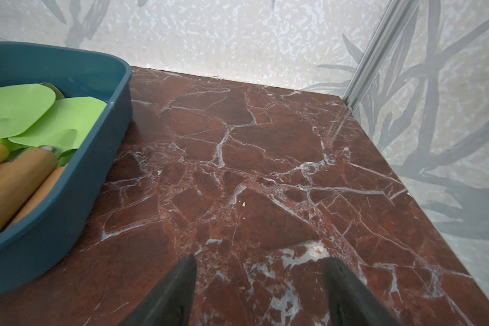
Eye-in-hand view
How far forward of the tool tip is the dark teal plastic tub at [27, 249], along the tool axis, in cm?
1.5 centimeters

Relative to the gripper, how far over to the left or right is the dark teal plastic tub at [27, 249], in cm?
left 13.7 centimeters

